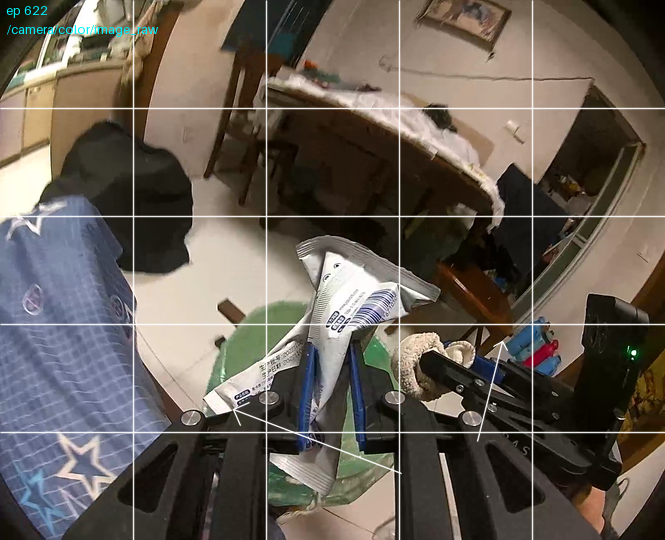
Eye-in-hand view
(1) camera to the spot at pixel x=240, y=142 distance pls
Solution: Close to 154.2 centimetres.
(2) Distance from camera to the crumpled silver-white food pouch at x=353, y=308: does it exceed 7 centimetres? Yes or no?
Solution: Yes
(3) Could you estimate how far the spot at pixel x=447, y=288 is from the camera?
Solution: Estimated at 88.6 centimetres.
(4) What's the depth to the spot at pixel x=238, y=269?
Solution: 106.6 centimetres.
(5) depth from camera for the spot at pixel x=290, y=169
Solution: About 163.1 centimetres from the camera.
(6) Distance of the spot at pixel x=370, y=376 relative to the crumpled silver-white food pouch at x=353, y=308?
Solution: Looks like 4.1 centimetres.
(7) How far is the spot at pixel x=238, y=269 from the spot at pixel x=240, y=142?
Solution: They're about 109.4 centimetres apart.
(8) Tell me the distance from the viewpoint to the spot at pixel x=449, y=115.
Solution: That's 123.3 centimetres.
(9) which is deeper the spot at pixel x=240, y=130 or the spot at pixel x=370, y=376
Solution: The spot at pixel x=240, y=130 is further away.
